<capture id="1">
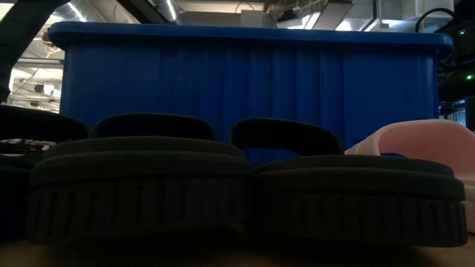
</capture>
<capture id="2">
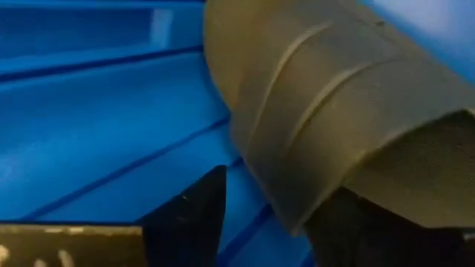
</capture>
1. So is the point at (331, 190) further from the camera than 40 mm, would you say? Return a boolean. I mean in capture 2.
true
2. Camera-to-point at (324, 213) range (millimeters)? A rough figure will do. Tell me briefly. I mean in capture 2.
Depth: 79 mm.
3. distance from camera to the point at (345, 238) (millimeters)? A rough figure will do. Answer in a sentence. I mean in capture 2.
I'd estimate 66 mm.
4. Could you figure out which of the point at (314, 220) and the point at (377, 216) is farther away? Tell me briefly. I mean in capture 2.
Farther: the point at (314, 220)
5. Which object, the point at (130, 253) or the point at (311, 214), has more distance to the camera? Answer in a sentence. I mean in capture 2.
The point at (311, 214) sits farther back.
